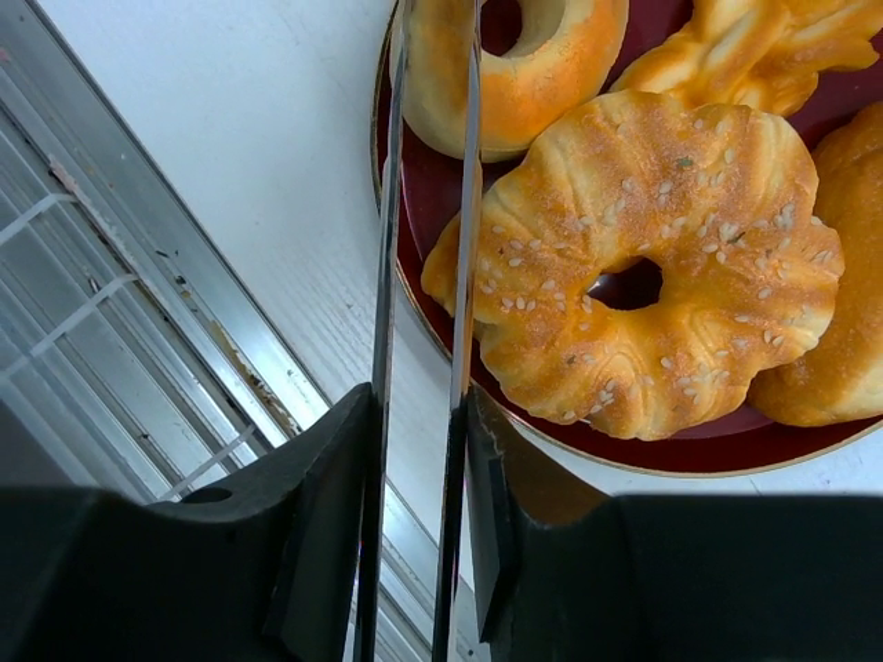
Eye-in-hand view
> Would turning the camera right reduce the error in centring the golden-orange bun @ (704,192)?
yes
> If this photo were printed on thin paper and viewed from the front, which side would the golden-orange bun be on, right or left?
right
